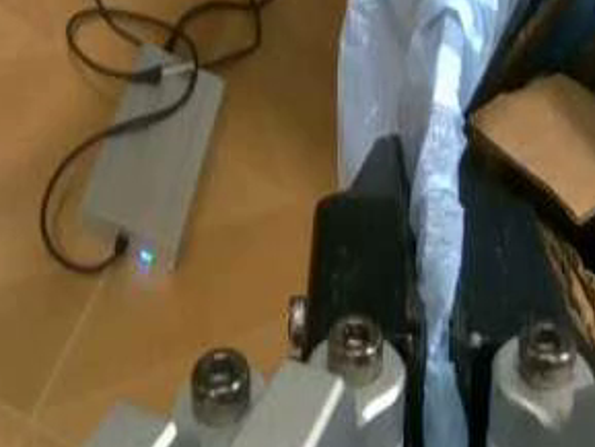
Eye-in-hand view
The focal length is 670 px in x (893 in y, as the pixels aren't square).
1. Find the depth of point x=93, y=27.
1.076 metres
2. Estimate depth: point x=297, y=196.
1.066 metres
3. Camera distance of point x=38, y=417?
0.820 metres
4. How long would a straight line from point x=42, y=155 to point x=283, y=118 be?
0.373 metres
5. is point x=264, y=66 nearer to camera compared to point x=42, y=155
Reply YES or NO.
NO
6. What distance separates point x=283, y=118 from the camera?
1.121 metres
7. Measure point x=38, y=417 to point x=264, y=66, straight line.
0.559 metres
